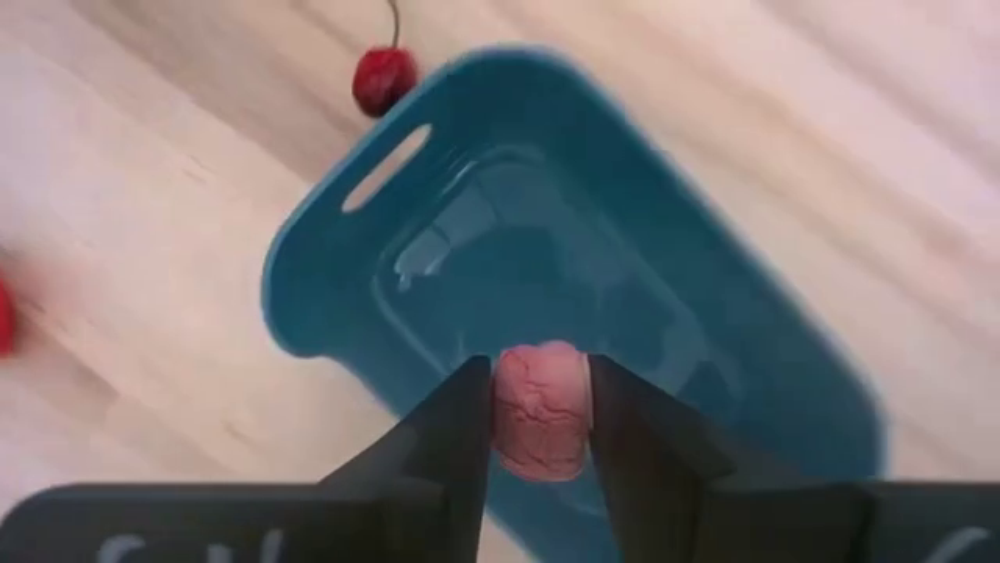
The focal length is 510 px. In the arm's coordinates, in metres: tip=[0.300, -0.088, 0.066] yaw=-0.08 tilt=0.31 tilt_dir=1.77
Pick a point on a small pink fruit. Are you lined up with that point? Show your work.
Small pink fruit: at (541, 410)
Spot straight below the gripper: (545, 371)
Offset right in the picture: about -0.001 m
Offset up in the picture: about -0.004 m
Picture right, in the arm's axes = (cos(yaw), sin(yaw)) = (cos(-0.08), sin(-0.08)) = (0.997, -0.080)
Picture up, in the arm's axes = (-sin(yaw), cos(yaw)) = (0.080, 0.997)
Move = offset right * picture right + offset up * picture up = -0.001 * (0.997, -0.080) + (-0.004) * (0.080, 0.997) = (-0.001, -0.004) m
New position = tip + move = (0.300, -0.088) + (-0.001, -0.004) = (0.299, -0.092) m
Length of the move = sqrt((-0.001)^2 + (-0.004)^2) = 0.004 m
Lined up (within 0.02 m)? 0.004 < 0.02, so yes
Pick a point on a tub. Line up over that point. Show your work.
Tub: at (471, 219)
Spot straight below the gripper: (545, 371)
Offset right in the picture: about -0.026 m
Offset up in the picture: about 0.037 m
Picture right, in the arm's axes = (cos(yaw), sin(yaw)) = (cos(-0.08), sin(-0.08)) = (0.997, -0.080)
Picture up, in the arm's axes = (-sin(yaw), cos(yaw)) = (0.080, 0.997)
Move = offset right * picture right + offset up * picture up = -0.026 * (0.997, -0.080) + 0.037 * (0.080, 0.997) = (-0.023, 0.039) m
New position = tip + move = (0.300, -0.088) + (-0.023, 0.039) = (0.277, -0.049) m
Length of the move = sqrt((-0.023)^2 + 0.039^2) = 0.045 m
Lined up before the move (within 0.02 m)? 0.045 >= 0.02, so no
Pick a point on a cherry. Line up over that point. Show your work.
Cherry: at (383, 77)
Spot straight below the gripper: (545, 371)
Offset right in the picture: about -0.053 m
Offset up in the picture: about 0.082 m
Picture right, in the arm's axes = (cos(yaw), sin(yaw)) = (cos(-0.08), sin(-0.08)) = (0.997, -0.080)
Picture up, in the arm's axes = (-sin(yaw), cos(yaw)) = (0.080, 0.997)
Move = offset right * picture right + offset up * picture up = -0.053 * (0.997, -0.080) + 0.082 * (0.080, 0.997) = (-0.046, 0.086) m
New position = tip + move = (0.300, -0.088) + (-0.046, 0.086) = (0.254, -0.002) m
Length of the move = sqrt((-0.046)^2 + 0.086^2) = 0.098 m
Lined up before the move (within 0.02 m)? 0.098 >= 0.02, so no
